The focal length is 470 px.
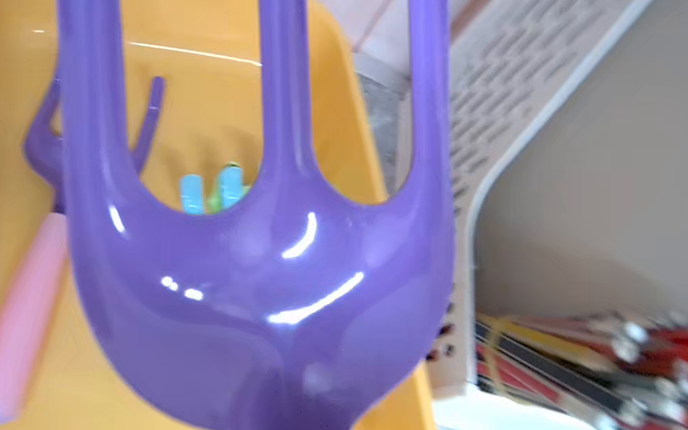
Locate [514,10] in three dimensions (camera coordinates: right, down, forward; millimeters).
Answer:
(114, -130, 325)

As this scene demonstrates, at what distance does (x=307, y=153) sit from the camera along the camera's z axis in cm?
8.1

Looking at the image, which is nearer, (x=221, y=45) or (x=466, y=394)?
(x=466, y=394)

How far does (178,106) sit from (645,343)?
0.300 meters

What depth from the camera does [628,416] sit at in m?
0.177

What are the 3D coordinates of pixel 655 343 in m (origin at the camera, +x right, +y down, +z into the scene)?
(0.117, 0.045, 0.191)

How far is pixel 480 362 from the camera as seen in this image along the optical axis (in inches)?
10.28

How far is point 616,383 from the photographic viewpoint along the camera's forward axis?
0.191m

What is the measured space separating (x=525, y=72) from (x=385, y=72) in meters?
0.202

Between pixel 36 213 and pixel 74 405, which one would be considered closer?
pixel 74 405

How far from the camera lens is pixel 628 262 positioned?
0.239m

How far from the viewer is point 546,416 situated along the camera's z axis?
0.874 ft

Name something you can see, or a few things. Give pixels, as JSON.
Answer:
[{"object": "purple rake", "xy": [265, 291]}]

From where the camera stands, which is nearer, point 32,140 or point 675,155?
point 675,155

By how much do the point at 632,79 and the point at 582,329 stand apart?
120mm

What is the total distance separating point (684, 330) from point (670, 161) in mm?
74

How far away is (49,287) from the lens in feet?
0.793

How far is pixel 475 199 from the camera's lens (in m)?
0.301
